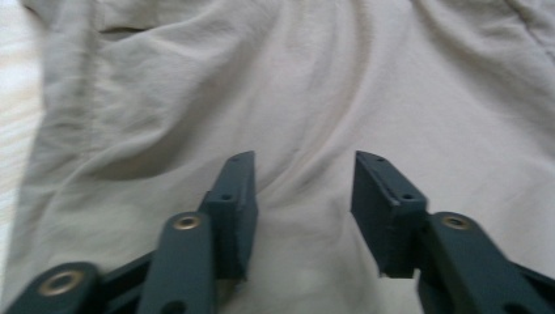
Operator: What's the camera depth reading for pixel x=17, y=28?
Robot: 135 millimetres.
Operator: How much distance separates the camera from pixel x=8, y=135?
Robot: 108 millimetres.
Operator: Judging from the image, how far is pixel x=20, y=170 from pixel x=43, y=16?
Robot: 87 millimetres.
